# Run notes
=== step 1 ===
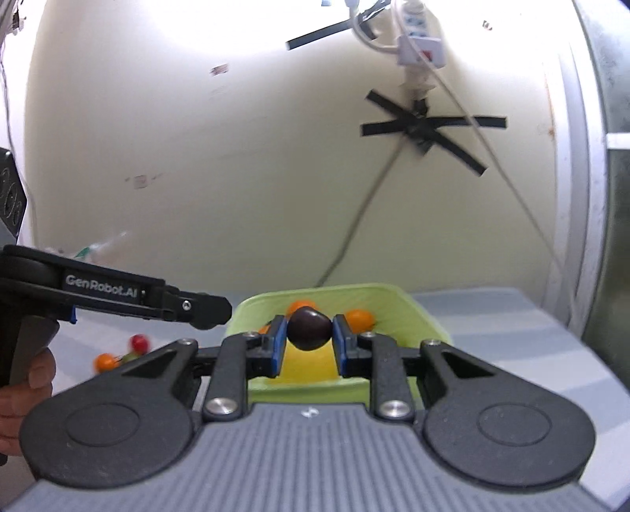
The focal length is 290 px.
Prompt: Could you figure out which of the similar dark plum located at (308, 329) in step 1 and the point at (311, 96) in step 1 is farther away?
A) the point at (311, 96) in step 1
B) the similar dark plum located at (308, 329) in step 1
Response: A

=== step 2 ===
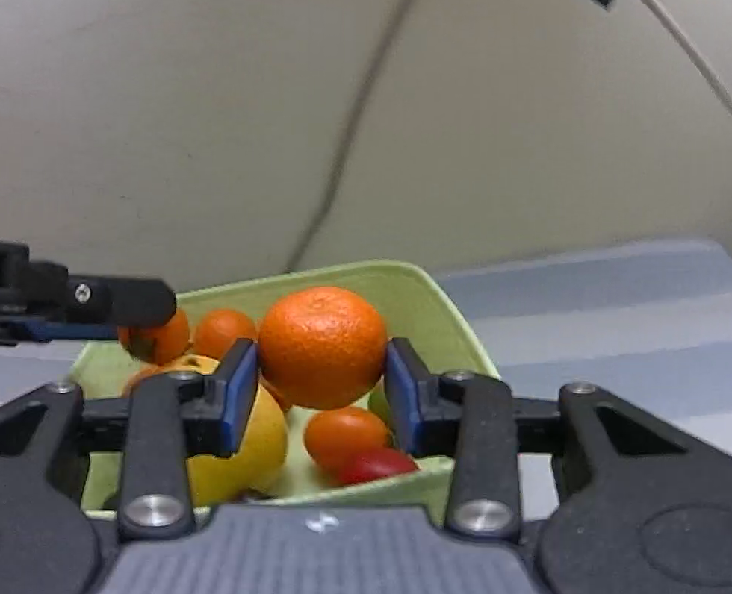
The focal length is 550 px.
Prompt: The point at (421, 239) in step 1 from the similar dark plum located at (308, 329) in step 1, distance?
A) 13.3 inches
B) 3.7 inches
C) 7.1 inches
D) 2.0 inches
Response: A

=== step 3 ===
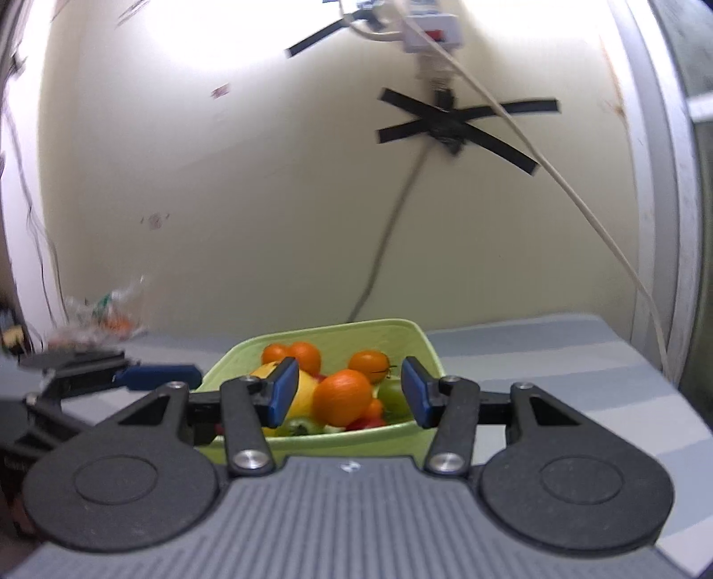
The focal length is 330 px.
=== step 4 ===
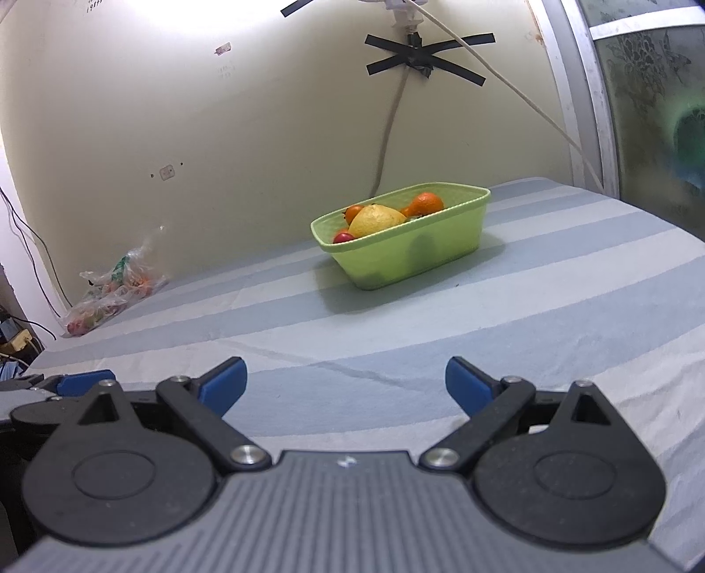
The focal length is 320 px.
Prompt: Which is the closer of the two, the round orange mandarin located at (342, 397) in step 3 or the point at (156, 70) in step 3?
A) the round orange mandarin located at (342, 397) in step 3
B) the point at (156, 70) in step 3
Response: A

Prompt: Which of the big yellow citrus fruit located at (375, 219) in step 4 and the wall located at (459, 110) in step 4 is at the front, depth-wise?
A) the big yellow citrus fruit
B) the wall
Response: A

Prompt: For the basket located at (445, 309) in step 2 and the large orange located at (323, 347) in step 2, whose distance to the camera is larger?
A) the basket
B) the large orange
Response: A

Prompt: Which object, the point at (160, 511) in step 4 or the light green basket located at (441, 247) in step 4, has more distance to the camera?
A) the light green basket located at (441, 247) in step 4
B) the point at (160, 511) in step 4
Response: A

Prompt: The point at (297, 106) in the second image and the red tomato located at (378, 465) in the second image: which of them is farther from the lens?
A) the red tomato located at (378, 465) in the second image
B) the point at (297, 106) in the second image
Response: B

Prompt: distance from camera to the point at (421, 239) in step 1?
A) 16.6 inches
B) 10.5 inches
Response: A

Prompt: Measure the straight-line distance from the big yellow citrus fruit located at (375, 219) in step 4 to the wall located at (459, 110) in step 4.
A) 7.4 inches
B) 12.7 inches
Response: B

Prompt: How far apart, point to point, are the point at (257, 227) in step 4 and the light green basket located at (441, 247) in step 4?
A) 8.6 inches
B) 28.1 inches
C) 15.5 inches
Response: C

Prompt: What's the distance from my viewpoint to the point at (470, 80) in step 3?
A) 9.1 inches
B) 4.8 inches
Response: A

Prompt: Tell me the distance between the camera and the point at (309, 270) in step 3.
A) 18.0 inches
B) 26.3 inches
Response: A

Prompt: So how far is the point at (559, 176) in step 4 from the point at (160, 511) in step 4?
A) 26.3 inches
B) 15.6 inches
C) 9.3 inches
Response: A

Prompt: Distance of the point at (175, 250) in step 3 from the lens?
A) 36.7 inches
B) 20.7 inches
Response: B

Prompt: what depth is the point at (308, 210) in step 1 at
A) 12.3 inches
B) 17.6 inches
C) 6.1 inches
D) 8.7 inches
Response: B

